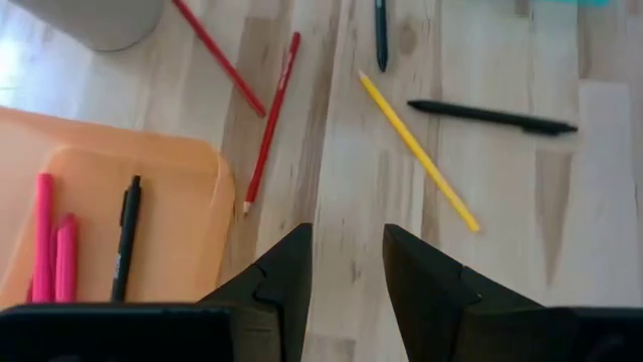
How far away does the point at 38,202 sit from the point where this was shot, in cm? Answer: 26.4 cm
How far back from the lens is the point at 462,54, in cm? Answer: 29.5 cm
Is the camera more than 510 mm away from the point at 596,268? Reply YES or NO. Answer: NO
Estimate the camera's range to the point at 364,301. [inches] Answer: 10.2 in
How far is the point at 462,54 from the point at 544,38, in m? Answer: 0.078 m
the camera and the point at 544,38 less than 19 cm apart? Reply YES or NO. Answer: NO
